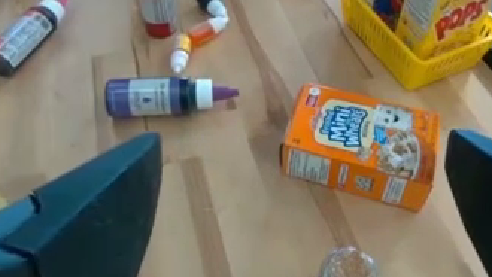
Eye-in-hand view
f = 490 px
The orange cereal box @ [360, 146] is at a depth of 389 mm.
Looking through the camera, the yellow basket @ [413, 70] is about 463 mm away.
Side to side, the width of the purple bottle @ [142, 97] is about 32 mm.
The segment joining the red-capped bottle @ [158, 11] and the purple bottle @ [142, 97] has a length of 113 mm.
